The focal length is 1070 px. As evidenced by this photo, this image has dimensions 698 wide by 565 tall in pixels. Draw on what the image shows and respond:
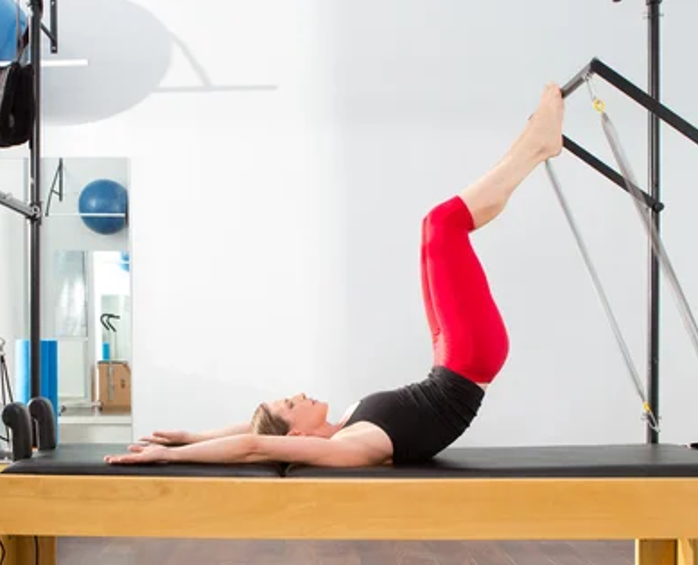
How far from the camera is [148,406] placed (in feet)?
15.1

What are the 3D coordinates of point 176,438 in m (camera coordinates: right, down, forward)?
(-0.50, 0.45, 3.08)

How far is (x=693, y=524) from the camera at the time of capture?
2.64 m

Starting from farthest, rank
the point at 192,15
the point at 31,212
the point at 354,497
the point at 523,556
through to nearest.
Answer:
the point at 192,15 → the point at 523,556 → the point at 31,212 → the point at 354,497

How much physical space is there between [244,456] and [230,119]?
2.25m

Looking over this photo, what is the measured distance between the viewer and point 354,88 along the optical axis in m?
4.69

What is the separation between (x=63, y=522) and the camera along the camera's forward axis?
102 inches

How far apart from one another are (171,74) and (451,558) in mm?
2357

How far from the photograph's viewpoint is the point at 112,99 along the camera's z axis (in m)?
4.64

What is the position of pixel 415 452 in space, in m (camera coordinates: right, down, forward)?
(0.18, 0.46, 2.90)

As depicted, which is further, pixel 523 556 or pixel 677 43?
pixel 677 43

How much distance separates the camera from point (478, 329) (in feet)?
9.88

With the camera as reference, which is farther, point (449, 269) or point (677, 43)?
point (677, 43)

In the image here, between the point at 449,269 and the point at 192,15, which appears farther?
the point at 192,15

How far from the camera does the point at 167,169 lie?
463 centimetres

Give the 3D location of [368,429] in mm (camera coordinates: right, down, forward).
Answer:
(52, 394, 2870)

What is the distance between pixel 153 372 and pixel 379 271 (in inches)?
42.4

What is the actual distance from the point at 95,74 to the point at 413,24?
4.61ft

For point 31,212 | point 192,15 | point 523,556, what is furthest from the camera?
point 192,15

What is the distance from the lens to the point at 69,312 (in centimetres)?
450

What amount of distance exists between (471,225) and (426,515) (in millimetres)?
858

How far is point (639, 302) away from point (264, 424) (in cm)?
224

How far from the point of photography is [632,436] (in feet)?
15.3
